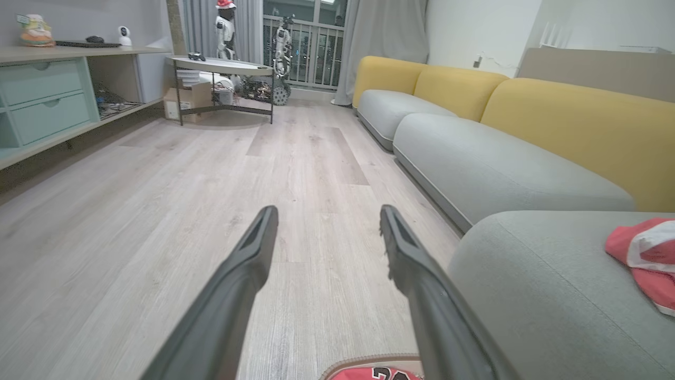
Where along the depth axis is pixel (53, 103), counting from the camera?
3.4ft from the camera.
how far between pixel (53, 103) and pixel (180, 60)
Around 2.7ft, point to point.
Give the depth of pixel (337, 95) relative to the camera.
It's 11.4ft away.
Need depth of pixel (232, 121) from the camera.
Looks like 7.2ft.
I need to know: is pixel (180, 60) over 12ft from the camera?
no
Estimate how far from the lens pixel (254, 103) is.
Maybe 9.6ft.
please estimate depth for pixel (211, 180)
Its depth is about 4.1ft.
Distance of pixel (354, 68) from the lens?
It's 11.0ft away.
